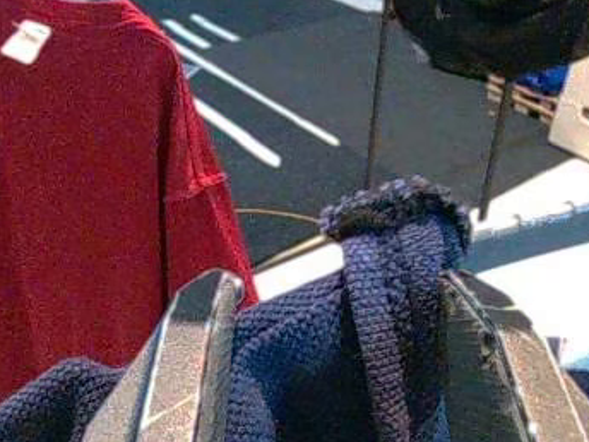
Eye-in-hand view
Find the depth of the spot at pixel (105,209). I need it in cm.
around 59.5 cm
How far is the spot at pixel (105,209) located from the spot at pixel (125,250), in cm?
around 4.2 cm
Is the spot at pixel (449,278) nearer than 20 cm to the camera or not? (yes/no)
yes
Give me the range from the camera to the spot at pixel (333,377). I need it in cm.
around 10.5 cm
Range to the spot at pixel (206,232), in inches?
around 23.1 in
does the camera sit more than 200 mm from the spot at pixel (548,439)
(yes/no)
no
